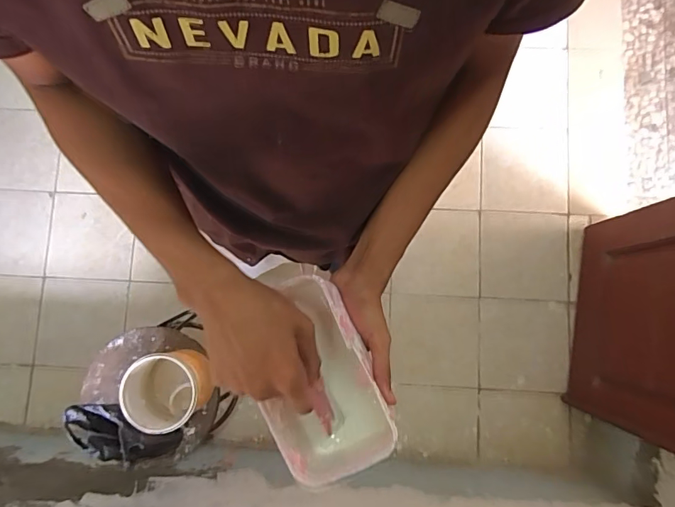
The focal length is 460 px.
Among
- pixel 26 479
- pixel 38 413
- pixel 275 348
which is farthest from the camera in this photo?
pixel 38 413

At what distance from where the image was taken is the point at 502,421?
1527 mm

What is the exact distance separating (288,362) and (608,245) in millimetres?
1316

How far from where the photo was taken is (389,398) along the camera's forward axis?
44.1 cm

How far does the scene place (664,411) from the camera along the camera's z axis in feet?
3.471

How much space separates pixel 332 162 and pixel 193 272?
0.151 m

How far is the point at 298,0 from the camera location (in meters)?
0.247

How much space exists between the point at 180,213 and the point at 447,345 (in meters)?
1.355

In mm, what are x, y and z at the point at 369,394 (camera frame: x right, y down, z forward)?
(34, 147, 479)

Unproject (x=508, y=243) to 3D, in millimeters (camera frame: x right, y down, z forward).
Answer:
(588, -36, 1571)

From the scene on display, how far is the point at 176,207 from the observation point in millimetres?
387

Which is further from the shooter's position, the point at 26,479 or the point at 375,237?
the point at 26,479

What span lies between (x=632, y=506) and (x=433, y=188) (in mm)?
1250

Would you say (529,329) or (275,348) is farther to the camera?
(529,329)

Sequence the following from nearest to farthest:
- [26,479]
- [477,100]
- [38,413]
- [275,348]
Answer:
[275,348], [477,100], [26,479], [38,413]

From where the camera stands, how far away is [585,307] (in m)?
1.461

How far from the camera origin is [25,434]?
4.830 feet

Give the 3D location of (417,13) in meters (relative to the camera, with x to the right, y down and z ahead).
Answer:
(0.046, -0.137, 0.262)

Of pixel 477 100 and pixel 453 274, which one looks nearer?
pixel 477 100

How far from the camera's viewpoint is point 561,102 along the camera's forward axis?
5.301 ft

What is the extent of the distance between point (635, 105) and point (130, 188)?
6.085 feet

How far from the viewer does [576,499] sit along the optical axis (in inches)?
49.23

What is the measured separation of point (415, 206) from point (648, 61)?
5.731ft
